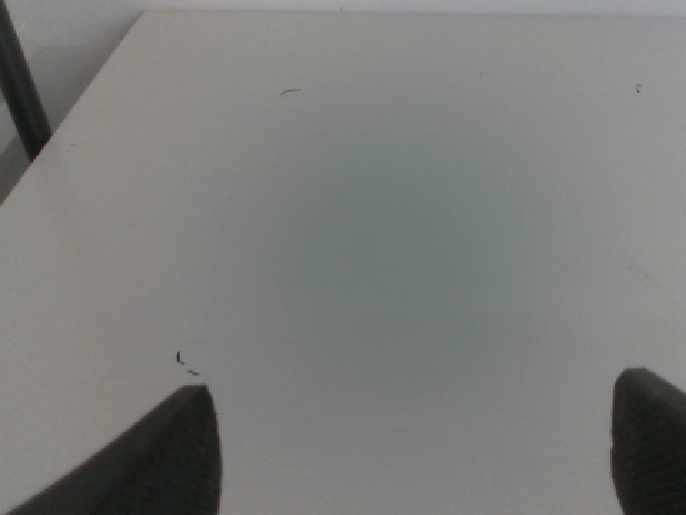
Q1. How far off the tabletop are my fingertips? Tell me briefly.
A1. The drop is 112mm.

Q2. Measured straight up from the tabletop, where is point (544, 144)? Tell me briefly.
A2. Its height is 0mm.

